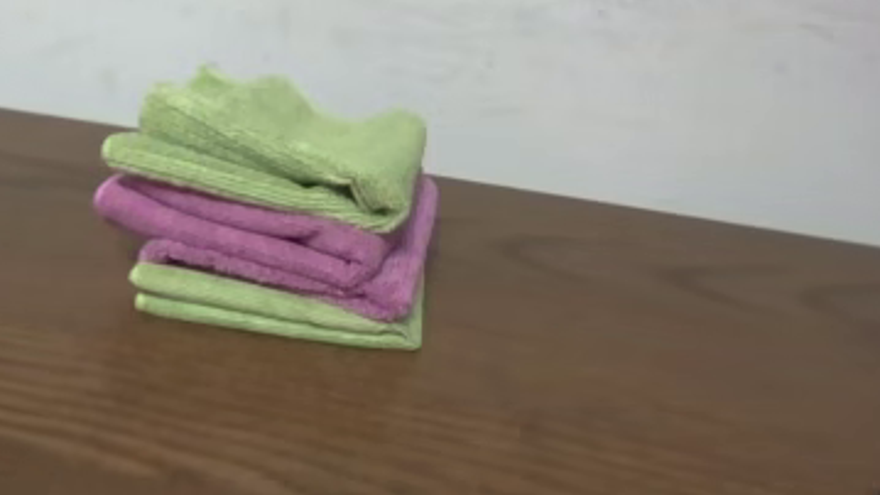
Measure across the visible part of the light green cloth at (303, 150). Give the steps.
True size ≈ 14.0 cm
Endpoints: (143, 110), (414, 178)
Size in the image = √((414 - 143)² + (178 - 110)²) = 279 px
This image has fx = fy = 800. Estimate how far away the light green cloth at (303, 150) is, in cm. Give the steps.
Depth = focal length × true size / size in the image = 800 × 14.0 / 279 = 40.1 cm
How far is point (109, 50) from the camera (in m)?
0.653
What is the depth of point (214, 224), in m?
0.399
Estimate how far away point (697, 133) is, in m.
0.620
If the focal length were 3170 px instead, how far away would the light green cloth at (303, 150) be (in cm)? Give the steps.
Depth = focal length × true size / size in the image = 3170 × 14.0 / 279 = 159.1 cm
